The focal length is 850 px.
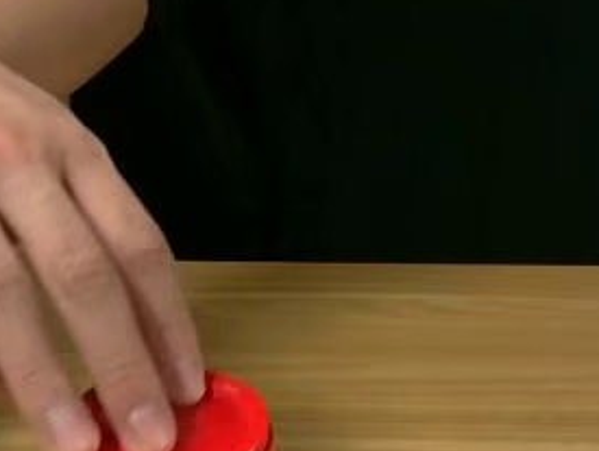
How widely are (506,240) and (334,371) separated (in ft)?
1.829

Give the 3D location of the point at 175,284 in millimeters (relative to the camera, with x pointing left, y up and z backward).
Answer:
(39, -19, -262)

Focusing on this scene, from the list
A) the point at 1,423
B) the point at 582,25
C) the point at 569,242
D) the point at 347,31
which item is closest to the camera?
the point at 1,423

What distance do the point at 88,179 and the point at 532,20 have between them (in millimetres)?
740

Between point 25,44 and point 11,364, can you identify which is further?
point 25,44

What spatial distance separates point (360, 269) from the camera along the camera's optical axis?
631 mm

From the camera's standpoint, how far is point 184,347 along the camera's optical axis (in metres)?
0.257

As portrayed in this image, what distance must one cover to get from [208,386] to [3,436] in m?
0.207

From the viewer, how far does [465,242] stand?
0.990 metres

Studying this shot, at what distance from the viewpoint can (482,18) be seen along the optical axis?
35.07 inches

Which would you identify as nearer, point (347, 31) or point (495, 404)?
point (495, 404)

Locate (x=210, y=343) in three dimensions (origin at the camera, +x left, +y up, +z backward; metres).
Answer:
(0.056, -0.074, -0.522)

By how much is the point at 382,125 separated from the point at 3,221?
67.8cm

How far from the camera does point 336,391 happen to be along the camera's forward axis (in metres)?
0.473

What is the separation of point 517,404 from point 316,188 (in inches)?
17.68

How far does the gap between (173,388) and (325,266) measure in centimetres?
38.4

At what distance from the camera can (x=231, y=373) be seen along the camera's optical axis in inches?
19.22

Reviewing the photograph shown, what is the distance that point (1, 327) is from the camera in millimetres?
232

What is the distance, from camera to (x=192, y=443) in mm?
237

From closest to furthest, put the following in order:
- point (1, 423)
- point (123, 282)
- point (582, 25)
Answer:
point (123, 282)
point (1, 423)
point (582, 25)

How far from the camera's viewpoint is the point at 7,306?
0.767ft

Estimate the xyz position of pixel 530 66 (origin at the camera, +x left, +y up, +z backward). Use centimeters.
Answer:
(-23.9, 16.5, -92.5)

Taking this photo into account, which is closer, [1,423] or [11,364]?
[11,364]
